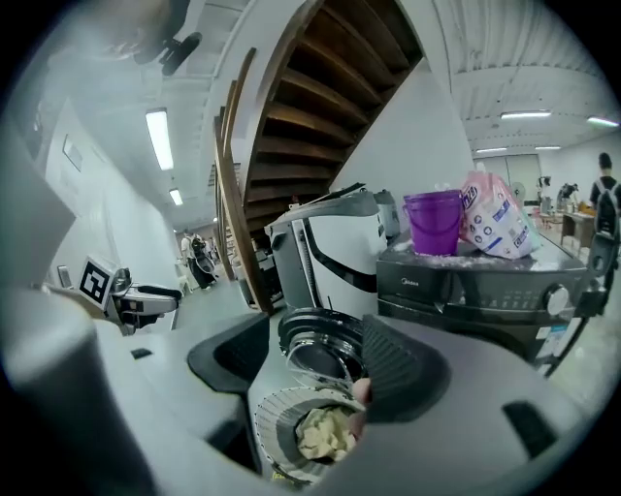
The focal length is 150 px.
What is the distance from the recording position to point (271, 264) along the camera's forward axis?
1.877 meters

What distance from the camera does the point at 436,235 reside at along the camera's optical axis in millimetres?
315

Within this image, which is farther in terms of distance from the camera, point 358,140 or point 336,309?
point 358,140

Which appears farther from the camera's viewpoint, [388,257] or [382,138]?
[382,138]

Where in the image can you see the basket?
(266, 417)

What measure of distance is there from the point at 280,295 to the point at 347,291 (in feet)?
4.761

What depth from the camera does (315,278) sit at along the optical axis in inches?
29.64

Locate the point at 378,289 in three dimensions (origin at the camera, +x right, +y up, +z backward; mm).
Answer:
(201, -138, -424)

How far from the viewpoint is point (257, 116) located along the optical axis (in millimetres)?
771

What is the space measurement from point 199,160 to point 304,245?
9.260 feet

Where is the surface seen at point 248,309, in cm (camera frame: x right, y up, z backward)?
(-91.6, -90.5, -184.7)

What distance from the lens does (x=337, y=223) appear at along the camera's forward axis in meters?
0.634

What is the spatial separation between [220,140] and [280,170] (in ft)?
2.434

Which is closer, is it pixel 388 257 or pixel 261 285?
pixel 388 257

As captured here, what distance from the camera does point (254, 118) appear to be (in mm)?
800

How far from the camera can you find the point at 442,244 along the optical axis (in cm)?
31.1

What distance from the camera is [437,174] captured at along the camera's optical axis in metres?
1.135

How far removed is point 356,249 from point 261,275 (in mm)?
1216
